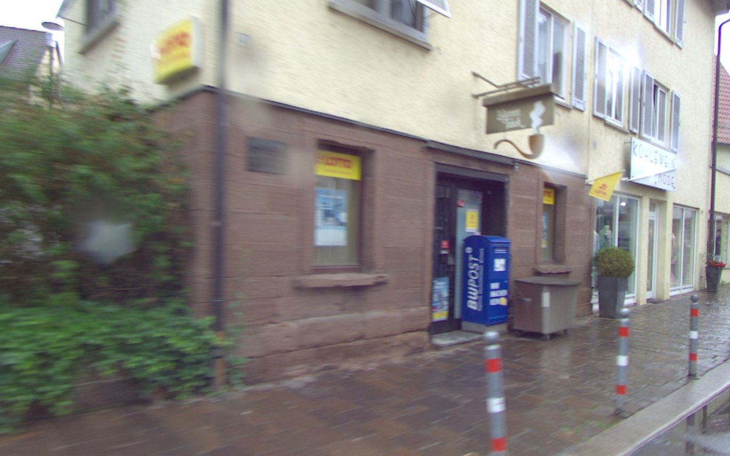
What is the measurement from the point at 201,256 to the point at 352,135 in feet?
6.93

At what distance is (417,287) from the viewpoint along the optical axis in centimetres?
635

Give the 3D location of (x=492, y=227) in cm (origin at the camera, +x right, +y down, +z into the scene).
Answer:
(197, -1, 791)

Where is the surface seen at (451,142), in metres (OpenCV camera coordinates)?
(1.15, -1.09, 6.87)

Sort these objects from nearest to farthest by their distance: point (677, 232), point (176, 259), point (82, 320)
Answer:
point (82, 320) < point (176, 259) < point (677, 232)

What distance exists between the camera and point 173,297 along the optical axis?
15.0 feet

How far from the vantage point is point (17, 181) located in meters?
3.54

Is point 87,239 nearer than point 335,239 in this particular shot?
Yes

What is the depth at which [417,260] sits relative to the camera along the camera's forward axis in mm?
6375

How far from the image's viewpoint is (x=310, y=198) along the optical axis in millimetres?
5200

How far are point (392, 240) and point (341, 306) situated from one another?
3.39ft

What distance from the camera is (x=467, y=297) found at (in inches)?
295

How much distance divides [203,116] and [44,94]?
133 centimetres

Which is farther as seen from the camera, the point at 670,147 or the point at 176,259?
the point at 670,147

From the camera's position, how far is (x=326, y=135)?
17.6 ft

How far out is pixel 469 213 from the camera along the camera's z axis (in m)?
7.75

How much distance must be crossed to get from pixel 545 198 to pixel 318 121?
17.4 feet

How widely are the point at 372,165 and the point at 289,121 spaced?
122cm

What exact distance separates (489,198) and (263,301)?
14.6 feet

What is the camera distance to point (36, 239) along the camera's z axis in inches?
171

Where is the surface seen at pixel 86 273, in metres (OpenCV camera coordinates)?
(-2.75, 0.44, 5.02)

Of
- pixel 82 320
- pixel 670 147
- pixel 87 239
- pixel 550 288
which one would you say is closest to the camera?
pixel 82 320

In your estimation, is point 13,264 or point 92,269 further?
point 92,269
